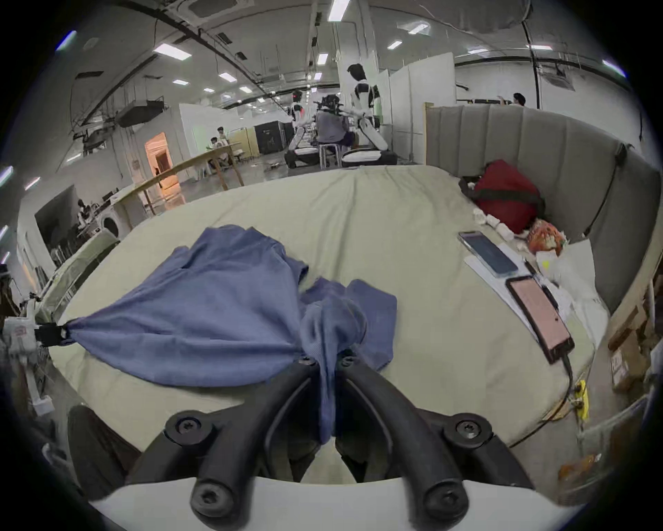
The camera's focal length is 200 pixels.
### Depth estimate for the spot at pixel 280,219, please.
20.0 inches

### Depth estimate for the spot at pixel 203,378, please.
6.1 inches

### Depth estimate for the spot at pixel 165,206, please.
145.9 inches

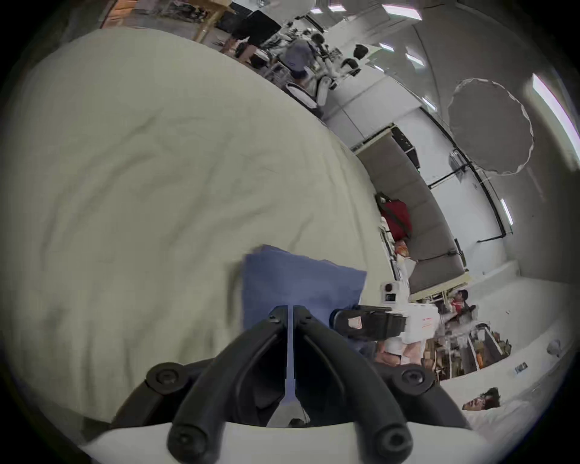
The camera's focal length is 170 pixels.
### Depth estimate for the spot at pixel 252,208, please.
9.1 inches

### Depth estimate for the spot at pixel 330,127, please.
112.5 inches

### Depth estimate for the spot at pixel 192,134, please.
8.0 inches

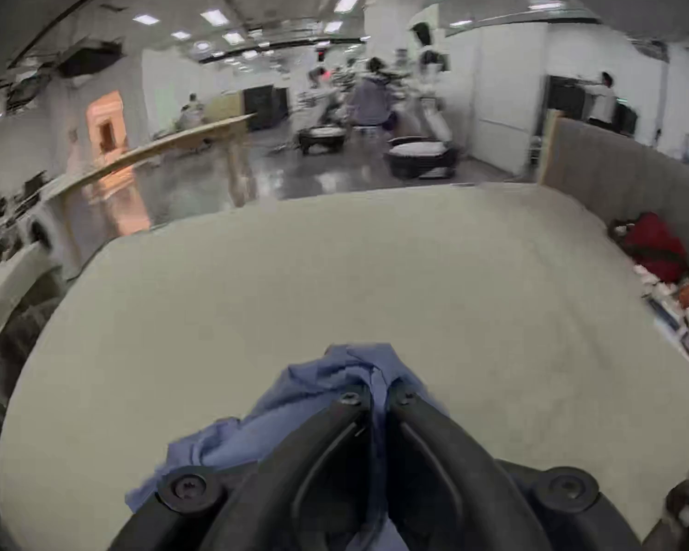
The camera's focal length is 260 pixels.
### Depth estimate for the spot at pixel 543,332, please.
14.0 inches

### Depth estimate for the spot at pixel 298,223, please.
29.3 inches

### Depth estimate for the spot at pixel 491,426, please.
10.3 inches

